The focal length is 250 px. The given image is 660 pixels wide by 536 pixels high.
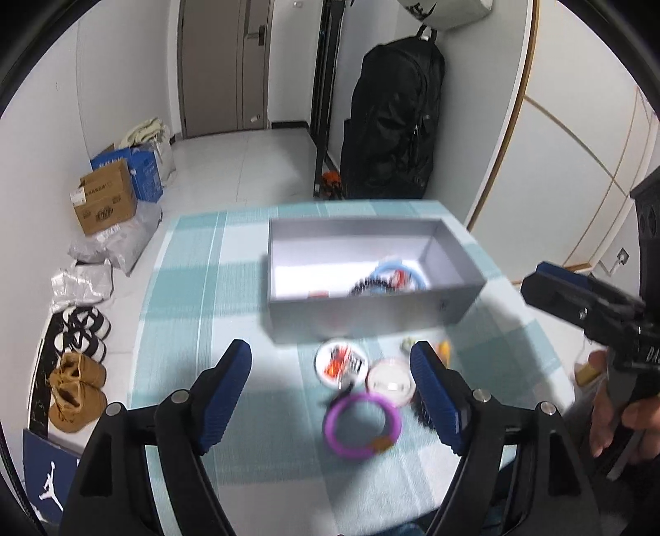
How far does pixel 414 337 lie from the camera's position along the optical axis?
0.222 meters

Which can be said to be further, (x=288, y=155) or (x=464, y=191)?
(x=288, y=155)

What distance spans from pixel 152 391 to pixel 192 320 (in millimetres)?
79

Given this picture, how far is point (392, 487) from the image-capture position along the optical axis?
0.428 feet

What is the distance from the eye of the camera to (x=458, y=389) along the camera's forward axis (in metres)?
0.074

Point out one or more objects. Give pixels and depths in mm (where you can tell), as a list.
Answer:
- black bag [392,123]: 427 mm
- purple ring [362,424]
- grey open box [371,307]: 183 mm

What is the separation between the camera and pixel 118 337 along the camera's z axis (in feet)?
1.928

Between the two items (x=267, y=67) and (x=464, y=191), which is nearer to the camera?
(x=464, y=191)

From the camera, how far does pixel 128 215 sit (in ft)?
2.538

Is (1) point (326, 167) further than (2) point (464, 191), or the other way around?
(1) point (326, 167)

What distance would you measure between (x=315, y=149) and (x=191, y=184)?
3.111 feet

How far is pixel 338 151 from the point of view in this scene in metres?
1.242

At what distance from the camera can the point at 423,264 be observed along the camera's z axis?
29.0 centimetres

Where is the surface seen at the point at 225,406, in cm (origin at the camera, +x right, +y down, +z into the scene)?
(-3.7, 4.5, 7.8)

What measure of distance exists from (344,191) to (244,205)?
62.4 cm

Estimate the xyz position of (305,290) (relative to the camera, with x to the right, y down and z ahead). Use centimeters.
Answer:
(-2.3, 0.9, 25.0)

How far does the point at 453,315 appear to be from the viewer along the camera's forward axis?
218mm

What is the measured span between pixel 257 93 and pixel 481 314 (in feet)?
8.159
